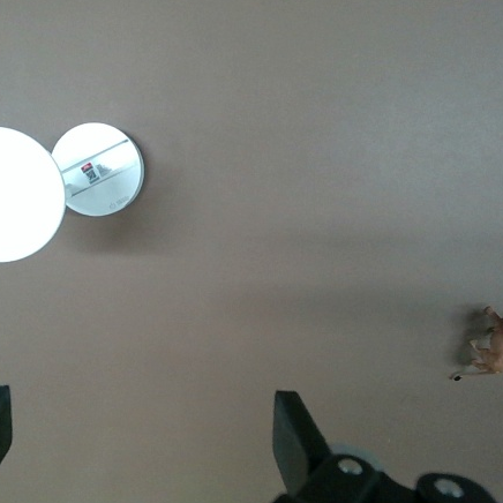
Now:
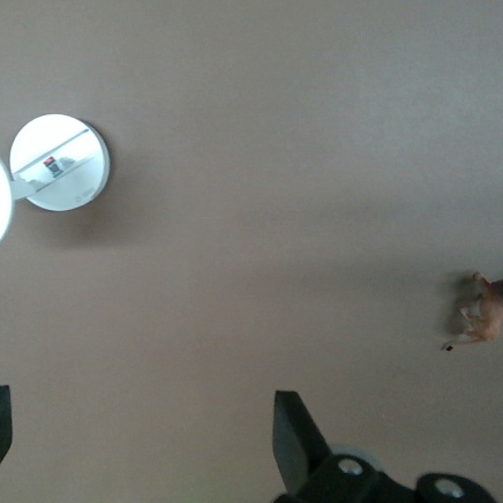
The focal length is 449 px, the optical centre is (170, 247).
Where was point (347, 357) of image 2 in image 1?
[358, 379]
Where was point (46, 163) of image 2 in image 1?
[84, 169]
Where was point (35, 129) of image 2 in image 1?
[76, 136]
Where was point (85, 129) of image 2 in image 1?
[125, 140]
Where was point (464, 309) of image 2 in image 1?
[474, 341]
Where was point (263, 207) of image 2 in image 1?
[288, 228]
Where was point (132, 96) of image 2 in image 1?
[171, 112]
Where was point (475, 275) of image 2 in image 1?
[487, 309]
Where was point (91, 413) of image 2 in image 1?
[103, 417]
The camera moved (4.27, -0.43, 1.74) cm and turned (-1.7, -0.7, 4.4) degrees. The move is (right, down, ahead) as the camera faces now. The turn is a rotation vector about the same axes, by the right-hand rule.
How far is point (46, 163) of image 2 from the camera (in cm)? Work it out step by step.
In image 1: (84, 169)
Lens distortion: small
Corrected for the turn = (84, 169) rotated by (1.7, 0.7, -4.4) degrees = (83, 162)
Parallax in x = 83 - 46 = 37 px
Pixels from centre = 83 - 170 = -87 px
Depth = (focal length × move right - pixels from centre × move ahead) / parallax = (449 × 4.27 - (-87) × 1.74) / 37 = (1917.23 - (-151.38)) / 37 = 2068.61 / 37 = 55.9 cm
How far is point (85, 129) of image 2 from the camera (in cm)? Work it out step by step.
In image 1: (125, 140)
Lens distortion: small
Corrected for the turn = (125, 140) rotated by (1.7, 0.7, -4.4) degrees = (122, 130)
Parallax in x = 122 - 85 = 37 px
Pixels from centre = 122 - 170 = -48 px
Depth = (focal length × move right - pixels from centre × move ahead) / parallax = (449 × 4.27 - (-48) × 1.74) / 37 = (1917.23 - (-83.52)) / 37 = 2000.75 / 37 = 54.1 cm
